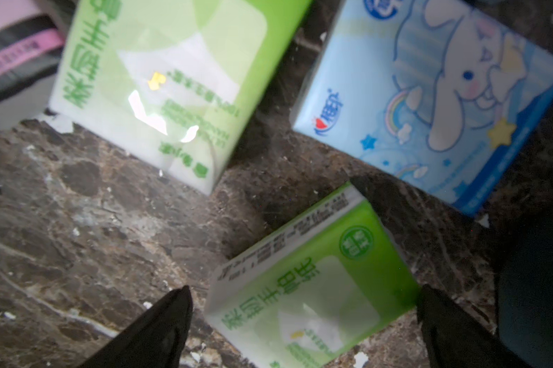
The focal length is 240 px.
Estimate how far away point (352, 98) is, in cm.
7.1
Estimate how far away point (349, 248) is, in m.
0.082
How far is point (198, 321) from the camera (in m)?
0.125
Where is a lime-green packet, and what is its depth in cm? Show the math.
Position in the image: (322, 282)
Opposite edges: (231, 343), (390, 238)
Span in the image = √((390 − 231)² + (343 − 238)²) = 191 px
Physical span ≈ 7.1 cm
Depth = focal length × physical span / span in the image = 240 × 7.1 / 191 = 8.9 cm
